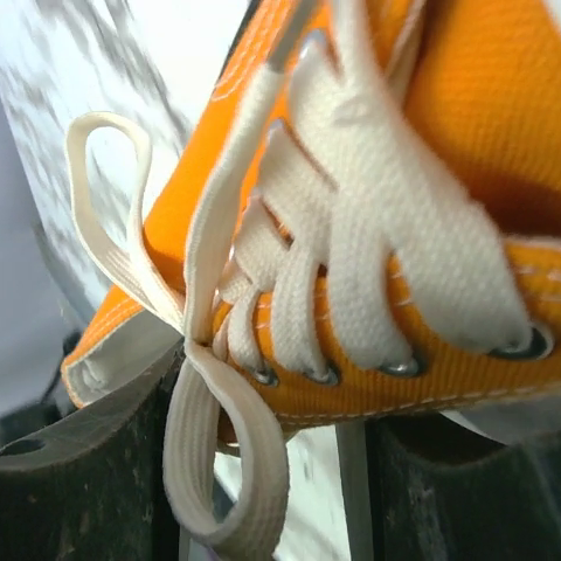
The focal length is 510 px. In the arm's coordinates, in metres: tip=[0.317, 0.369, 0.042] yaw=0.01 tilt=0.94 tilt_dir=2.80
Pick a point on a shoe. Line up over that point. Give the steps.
Shoe: at (457, 263)
Spot straight below the gripper: (340, 311)
Gap right in the picture ≈ 0.062 m
Gap up in the picture ≈ 0.063 m
Picture right, in the arm's axes = (cos(yaw), sin(yaw)) = (cos(0.01), sin(0.01)) = (1.000, 0.010)
Picture up, in the arm's axes = (-sin(yaw), cos(yaw)) = (-0.010, 1.000)
Move = gap right × picture right + gap up × picture up = 0.062 × (1.000, 0.010) + 0.063 × (-0.010, 1.000) = (0.061, 0.064) m
Target = tip + move = (0.317, 0.369) + (0.061, 0.064) = (0.378, 0.433) m
Distance to move = √(0.061² + 0.064²) = 0.088 m
Already lined up (within 0.02 m)? 0.088 ≥ 0.02, so no
